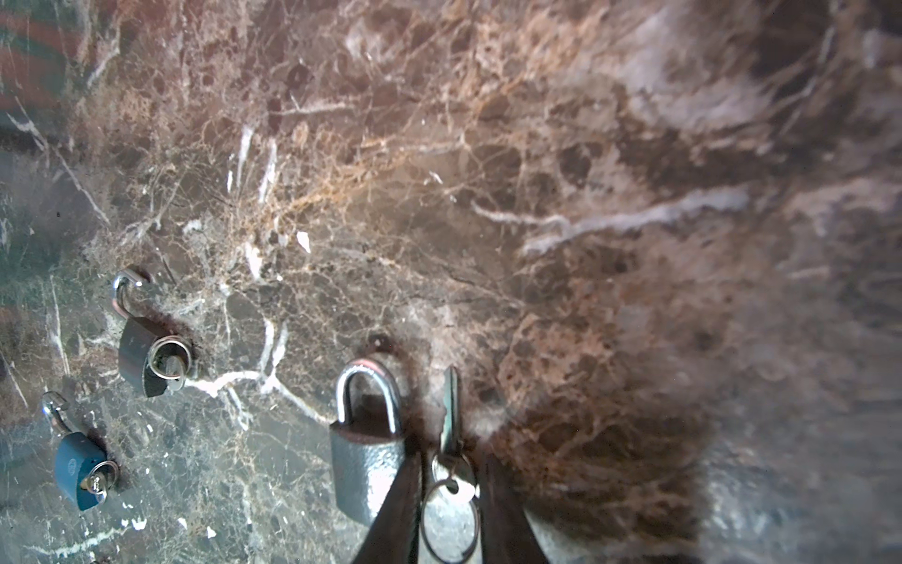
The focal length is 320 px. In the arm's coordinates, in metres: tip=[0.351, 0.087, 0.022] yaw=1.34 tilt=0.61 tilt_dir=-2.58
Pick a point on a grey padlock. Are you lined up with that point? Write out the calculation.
Grey padlock: pixel (365, 464)
Going straight down, the gripper lands at: (447, 468)
Offset right in the image ≈ -0.024 m
Offset up in the image ≈ 0.001 m
Image right, in the arm's axes = (cos(yaw), sin(yaw)) = (cos(1.34), sin(1.34)) = (0.229, 0.973)
Image up, in the arm's axes = (-sin(yaw), cos(yaw)) = (-0.973, 0.229)
Move = offset right × image right + offset up × image up = -0.024 × (0.229, 0.973) + 0.001 × (-0.973, 0.229) = (-0.006, -0.023) m
Goal = tip + move = (0.351, 0.087) + (-0.006, -0.023) = (0.345, 0.064) m
Length of the move = √((-0.006)² + (-0.023)²) = 0.024 m
Lined up (within 0.02 m)? 0.024 ≥ 0.02, so no
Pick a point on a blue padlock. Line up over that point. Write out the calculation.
Blue padlock: pixel (78, 469)
Going straight down, the gripper lands at: (447, 468)
Offset right in the image ≈ -0.266 m
Offset up in the image ≈ -0.061 m
Image right, in the arm's axes = (cos(yaw), sin(yaw)) = (cos(1.34), sin(1.34)) = (0.229, 0.973)
Image up, in the arm's axes = (-sin(yaw), cos(yaw)) = (-0.973, 0.229)
Move = offset right × image right + offset up × image up = -0.266 × (0.229, 0.973) + (-0.061) × (-0.973, 0.229) = (-0.002, -0.273) m
Goal = tip + move = (0.351, 0.087) + (-0.002, -0.273) = (0.349, -0.186) m
Length of the move = √((-0.002)² + (-0.273)²) = 0.273 m
Lined up before the move (within 0.02 m)? 0.273 ≥ 0.02, so no
